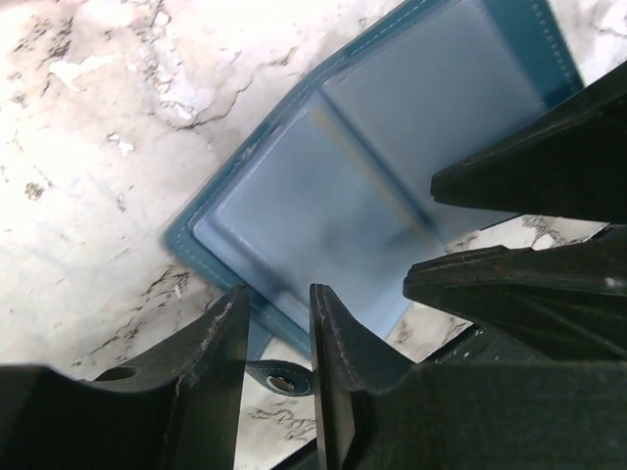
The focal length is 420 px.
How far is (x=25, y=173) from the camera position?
0.128 metres

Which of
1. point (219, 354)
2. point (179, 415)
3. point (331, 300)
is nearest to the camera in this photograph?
point (179, 415)

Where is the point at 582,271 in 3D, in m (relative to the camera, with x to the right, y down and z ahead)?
(0.062, 0.009, 0.099)

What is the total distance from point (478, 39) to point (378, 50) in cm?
3.2

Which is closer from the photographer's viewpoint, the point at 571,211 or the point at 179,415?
the point at 179,415

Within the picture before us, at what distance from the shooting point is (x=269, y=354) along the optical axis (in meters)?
0.173

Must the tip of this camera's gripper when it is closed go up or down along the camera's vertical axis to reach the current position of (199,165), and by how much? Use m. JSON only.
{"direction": "up", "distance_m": 0.045}

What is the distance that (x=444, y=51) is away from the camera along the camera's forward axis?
14.4 centimetres

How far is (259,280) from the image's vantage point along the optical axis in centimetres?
15.9

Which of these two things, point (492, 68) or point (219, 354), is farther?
point (492, 68)

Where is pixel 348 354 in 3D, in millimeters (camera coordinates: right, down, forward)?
(7, 24, 84)

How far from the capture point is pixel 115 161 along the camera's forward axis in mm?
139

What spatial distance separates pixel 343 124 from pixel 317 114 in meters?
0.011

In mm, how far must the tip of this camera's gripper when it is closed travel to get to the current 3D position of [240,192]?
38

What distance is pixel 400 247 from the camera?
184 mm

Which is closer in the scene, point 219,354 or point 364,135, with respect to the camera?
point 219,354

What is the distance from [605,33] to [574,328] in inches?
8.17

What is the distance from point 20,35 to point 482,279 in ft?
0.498

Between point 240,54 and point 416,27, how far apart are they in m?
0.061

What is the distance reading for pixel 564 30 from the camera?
0.747 ft

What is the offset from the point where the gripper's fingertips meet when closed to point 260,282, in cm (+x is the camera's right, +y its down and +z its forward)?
(-0.9, -0.3, 1.0)

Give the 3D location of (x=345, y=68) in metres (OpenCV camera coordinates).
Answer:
(0.011, -0.060, 0.153)

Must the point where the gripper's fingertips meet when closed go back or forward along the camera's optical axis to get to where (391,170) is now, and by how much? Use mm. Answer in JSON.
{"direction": "forward", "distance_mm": 22}

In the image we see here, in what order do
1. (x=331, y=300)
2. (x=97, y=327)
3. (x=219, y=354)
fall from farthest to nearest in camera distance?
1. (x=97, y=327)
2. (x=331, y=300)
3. (x=219, y=354)

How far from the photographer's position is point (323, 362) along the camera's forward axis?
9.1 centimetres

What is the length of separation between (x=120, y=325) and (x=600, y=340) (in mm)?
149

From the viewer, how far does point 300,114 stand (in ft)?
0.508
